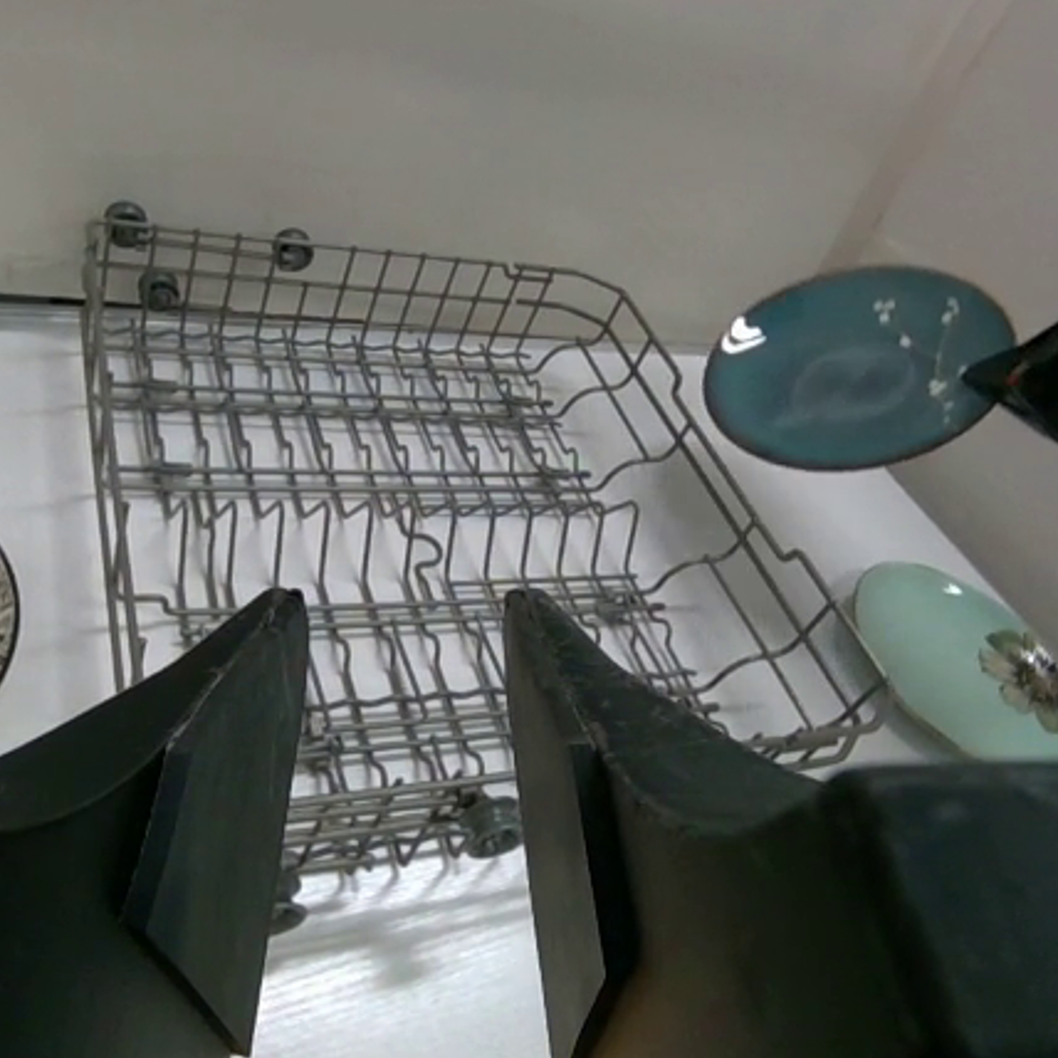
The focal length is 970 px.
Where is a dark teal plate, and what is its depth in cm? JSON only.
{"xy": [834, 379], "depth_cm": 67.3}
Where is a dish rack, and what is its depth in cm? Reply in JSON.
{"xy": [399, 436], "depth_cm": 73.2}
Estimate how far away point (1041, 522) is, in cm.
86.1
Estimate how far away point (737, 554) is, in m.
0.761
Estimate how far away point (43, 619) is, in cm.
52.1
